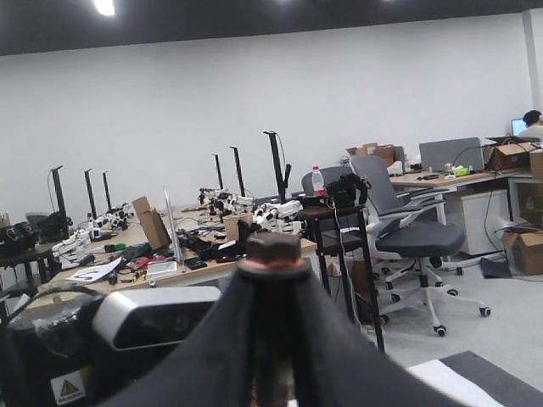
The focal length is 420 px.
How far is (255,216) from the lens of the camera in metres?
2.122

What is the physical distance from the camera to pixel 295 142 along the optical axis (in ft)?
14.438

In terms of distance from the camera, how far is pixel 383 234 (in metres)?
2.600

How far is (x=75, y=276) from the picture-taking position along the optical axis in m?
1.932

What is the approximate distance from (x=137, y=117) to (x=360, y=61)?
2.396 m

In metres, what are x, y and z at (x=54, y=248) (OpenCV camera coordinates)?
(-1.222, 0.365, 2.359)

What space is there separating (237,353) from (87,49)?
4.393 metres

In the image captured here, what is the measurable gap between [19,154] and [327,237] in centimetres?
311.8

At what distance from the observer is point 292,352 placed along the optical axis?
102 millimetres

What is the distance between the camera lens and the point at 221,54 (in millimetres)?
4175

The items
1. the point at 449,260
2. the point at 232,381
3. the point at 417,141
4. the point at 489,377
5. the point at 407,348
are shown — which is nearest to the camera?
the point at 232,381

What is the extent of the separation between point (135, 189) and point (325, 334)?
166.08 inches

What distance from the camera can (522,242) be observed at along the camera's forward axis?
2.872 metres

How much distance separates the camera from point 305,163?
444.3 centimetres

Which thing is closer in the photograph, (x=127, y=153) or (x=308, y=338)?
(x=308, y=338)

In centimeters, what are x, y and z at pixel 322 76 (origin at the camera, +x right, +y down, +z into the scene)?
(54.1, -113.7, 440.8)

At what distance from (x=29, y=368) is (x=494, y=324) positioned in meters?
2.551

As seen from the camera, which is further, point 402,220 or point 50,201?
point 50,201

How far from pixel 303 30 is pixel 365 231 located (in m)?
2.814

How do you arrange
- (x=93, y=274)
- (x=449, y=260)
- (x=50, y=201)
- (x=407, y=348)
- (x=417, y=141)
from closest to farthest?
(x=93, y=274) → (x=407, y=348) → (x=449, y=260) → (x=50, y=201) → (x=417, y=141)

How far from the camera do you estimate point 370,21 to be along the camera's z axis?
4465mm

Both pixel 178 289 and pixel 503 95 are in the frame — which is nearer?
pixel 178 289

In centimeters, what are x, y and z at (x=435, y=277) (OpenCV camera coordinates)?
(109.0, 62.3, 277.9)
